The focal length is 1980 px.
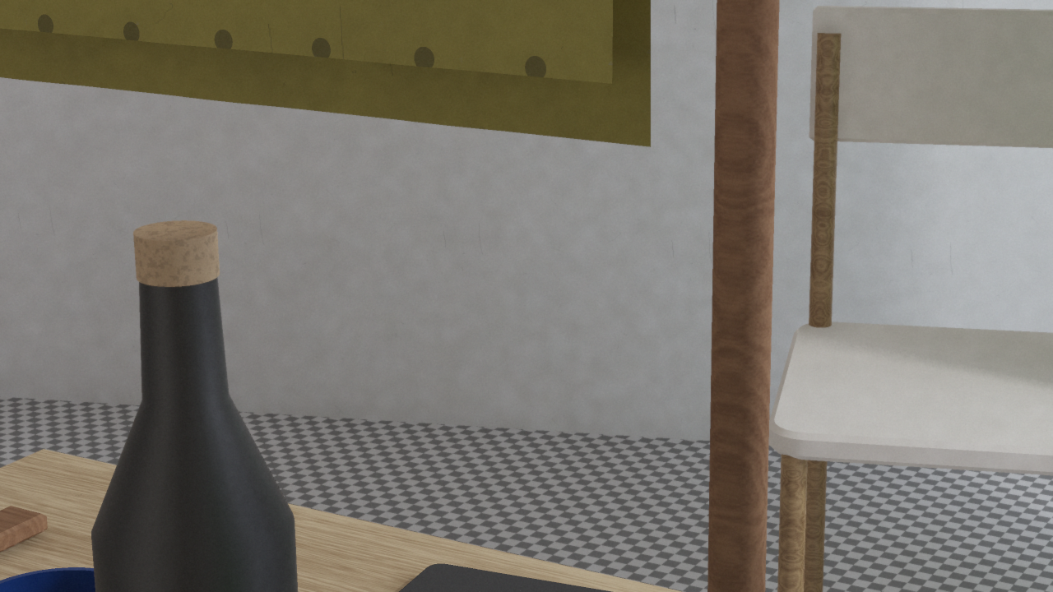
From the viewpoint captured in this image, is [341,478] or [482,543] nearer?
[482,543]

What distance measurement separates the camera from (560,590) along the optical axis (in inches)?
43.82

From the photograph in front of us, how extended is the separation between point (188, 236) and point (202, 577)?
0.123 meters

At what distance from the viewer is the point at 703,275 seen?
129.74 inches

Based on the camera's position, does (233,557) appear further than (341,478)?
No

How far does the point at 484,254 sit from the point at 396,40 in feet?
8.172

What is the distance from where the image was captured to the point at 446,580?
44.44 inches

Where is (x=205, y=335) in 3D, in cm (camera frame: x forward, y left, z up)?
(71.8, 11.6, -1.4)

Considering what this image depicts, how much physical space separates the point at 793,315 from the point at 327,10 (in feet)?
8.049

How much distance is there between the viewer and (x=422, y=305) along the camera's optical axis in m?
3.415

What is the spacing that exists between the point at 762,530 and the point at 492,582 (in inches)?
11.76

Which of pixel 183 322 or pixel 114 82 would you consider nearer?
pixel 183 322

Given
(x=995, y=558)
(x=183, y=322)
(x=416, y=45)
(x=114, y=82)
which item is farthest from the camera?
(x=995, y=558)

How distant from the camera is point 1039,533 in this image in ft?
9.758

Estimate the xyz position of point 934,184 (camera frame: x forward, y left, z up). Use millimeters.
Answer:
(3174, -654, 178)

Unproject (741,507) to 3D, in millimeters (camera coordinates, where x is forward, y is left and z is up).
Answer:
(851, -92, -91)

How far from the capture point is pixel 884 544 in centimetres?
293.9

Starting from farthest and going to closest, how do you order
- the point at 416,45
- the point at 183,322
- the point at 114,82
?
the point at 114,82 → the point at 416,45 → the point at 183,322

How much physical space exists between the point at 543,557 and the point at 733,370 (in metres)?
2.105

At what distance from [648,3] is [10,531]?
56.7 centimetres

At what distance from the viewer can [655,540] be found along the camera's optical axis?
2.963 m

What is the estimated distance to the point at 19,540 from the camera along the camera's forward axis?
1.198m

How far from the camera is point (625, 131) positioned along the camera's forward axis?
86.8 cm
